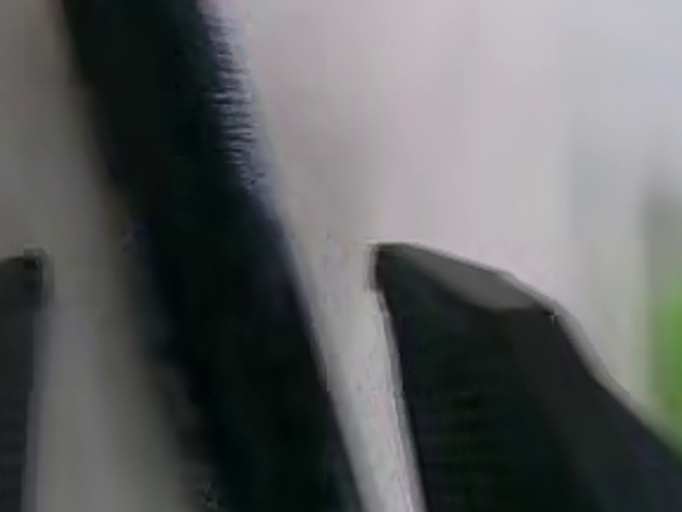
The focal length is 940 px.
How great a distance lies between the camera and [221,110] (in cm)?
10.2

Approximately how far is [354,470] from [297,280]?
0.070 ft

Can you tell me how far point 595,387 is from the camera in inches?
2.94

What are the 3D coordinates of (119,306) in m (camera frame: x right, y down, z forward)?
(-0.026, 0.006, 0.107)

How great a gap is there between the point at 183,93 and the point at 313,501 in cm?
4.5

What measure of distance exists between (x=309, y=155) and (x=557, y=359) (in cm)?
6.1

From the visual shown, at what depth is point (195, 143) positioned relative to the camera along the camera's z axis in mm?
100

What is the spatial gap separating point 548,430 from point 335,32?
0.279 feet

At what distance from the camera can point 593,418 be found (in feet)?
0.234

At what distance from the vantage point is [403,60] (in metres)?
0.148

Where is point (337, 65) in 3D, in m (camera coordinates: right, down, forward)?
(-0.001, -0.028, 0.139)

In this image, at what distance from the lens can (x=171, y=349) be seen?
100mm

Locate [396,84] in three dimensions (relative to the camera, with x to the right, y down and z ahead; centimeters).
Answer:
(0.8, -2.6, 14.5)

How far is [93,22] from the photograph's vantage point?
100 mm

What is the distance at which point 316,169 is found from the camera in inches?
5.10

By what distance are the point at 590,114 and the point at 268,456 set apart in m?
0.100

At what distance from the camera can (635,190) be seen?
173mm
